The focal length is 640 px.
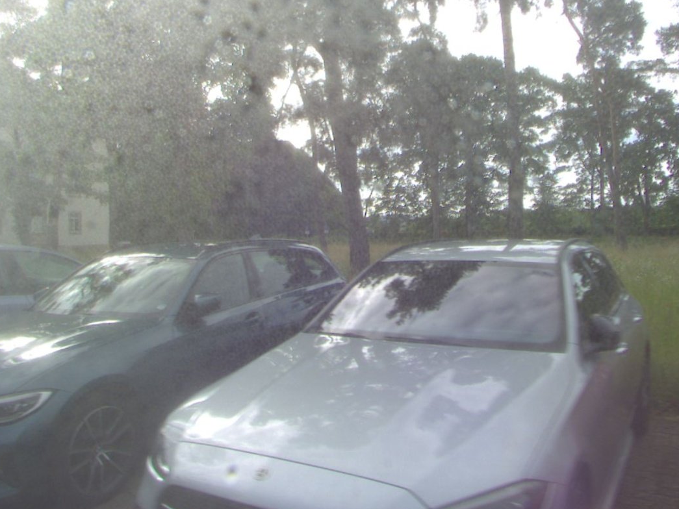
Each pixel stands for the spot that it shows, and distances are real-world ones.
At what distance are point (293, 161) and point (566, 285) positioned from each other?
6.90m

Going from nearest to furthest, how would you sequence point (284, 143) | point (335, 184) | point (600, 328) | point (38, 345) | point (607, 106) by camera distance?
point (600, 328) → point (38, 345) → point (284, 143) → point (335, 184) → point (607, 106)

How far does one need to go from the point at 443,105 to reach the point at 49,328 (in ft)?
31.9

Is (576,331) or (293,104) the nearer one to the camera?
(576,331)

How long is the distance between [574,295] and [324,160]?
7.08 m

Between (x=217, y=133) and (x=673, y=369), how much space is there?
1952 centimetres

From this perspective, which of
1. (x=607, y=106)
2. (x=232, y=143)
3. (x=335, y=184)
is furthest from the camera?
(x=607, y=106)

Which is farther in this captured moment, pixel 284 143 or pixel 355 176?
pixel 355 176

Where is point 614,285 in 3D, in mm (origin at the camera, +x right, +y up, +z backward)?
(1979, -213, -4661)

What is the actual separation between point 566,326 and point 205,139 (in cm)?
2318

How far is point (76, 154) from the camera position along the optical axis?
30.4 metres

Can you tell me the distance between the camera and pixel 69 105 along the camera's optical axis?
24211 mm

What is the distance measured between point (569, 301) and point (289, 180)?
23.1 feet

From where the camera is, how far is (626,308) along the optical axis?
436 cm

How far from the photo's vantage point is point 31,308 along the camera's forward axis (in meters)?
5.10

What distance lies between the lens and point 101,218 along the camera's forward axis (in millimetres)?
65163

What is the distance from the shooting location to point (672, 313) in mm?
8385

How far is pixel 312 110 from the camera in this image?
31.6 ft

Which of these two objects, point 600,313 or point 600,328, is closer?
point 600,328

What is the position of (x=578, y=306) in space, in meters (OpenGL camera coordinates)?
(1.23, -0.26, -3.32)

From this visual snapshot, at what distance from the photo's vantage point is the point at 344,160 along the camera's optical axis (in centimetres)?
1243

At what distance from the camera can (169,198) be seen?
27.3 meters

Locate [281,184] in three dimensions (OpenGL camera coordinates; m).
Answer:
(-0.92, 1.06, -9.95)
